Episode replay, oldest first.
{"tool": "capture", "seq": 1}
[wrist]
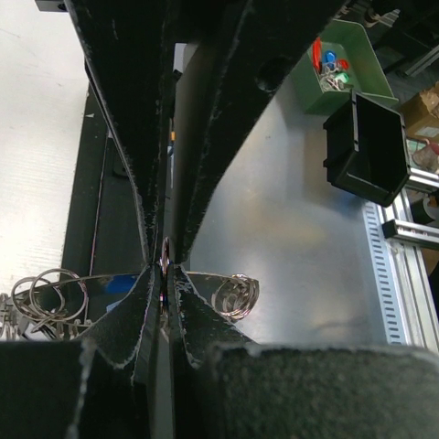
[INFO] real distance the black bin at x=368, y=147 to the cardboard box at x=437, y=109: 6.7 feet
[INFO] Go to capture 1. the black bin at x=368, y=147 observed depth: 2.5 feet
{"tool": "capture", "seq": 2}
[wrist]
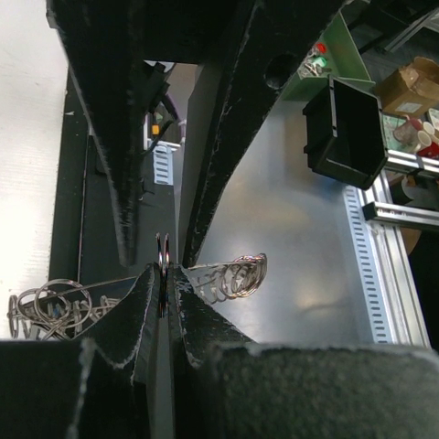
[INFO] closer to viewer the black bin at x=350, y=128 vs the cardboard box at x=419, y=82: the black bin
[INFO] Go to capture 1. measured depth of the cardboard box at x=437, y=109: 7.6 feet
